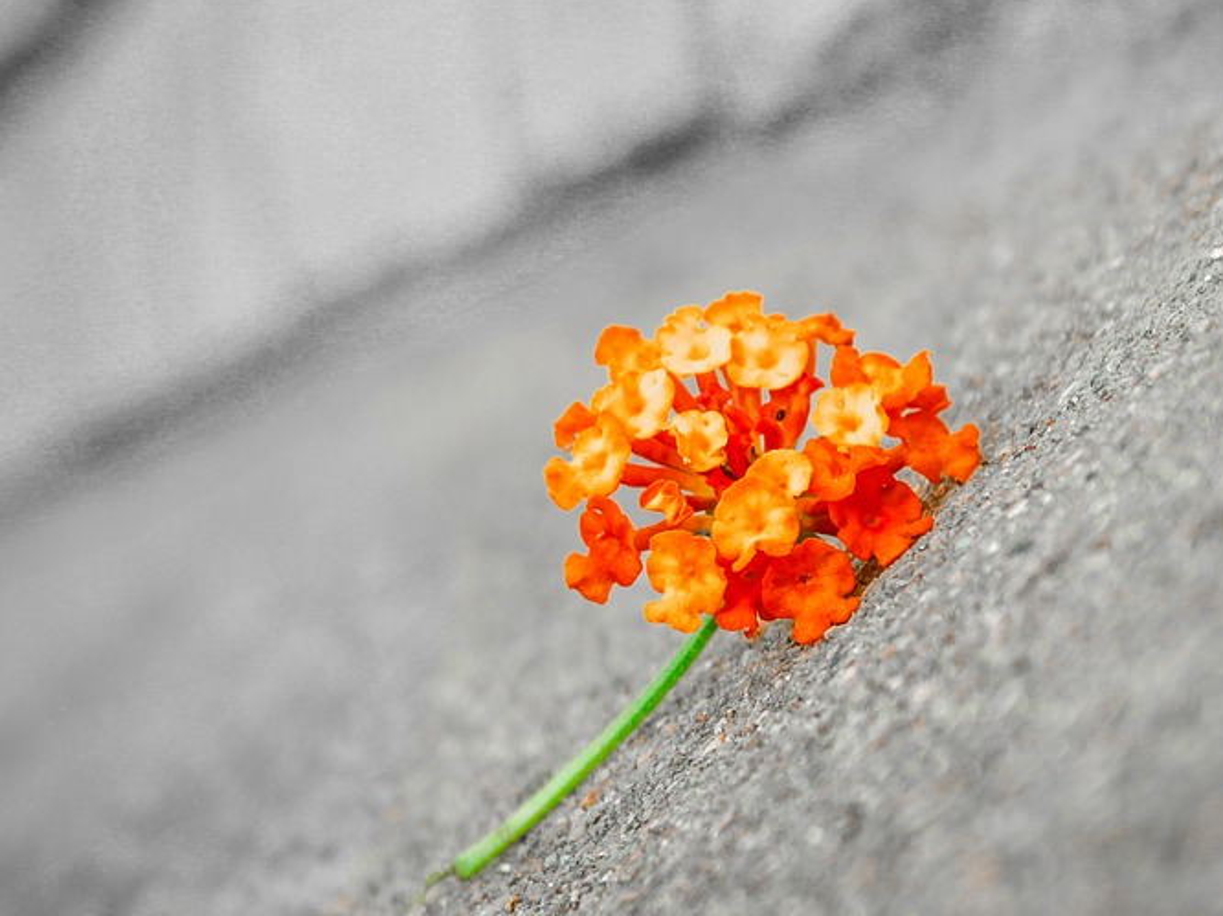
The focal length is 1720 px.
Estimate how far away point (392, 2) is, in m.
0.270
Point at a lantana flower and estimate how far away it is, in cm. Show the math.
Position in the image: (740, 487)
Opposite edges: (426, 882), (863, 355)
Size in pixels = √((863 − 426)² + (882 − 355)²) = 685 px
Real size ≈ 5.1 cm
Distance = focal length × real size / size in pixels = 1720 × 5.1 / 685 = 12.8 cm
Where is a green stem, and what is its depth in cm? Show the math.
Position in the image: (575, 764)
Opposite edges: (426, 889), (715, 632)
Size in pixels = √((715 − 426)² + (889 − 632)²) = 387 px
Real size ≈ 3.2 cm
Distance = focal length × real size / size in pixels = 1720 × 3.2 / 387 = 14.2 cm
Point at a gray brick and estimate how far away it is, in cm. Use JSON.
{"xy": [371, 26], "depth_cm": 27.4}
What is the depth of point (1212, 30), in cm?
18.0
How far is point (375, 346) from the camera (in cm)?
28.5
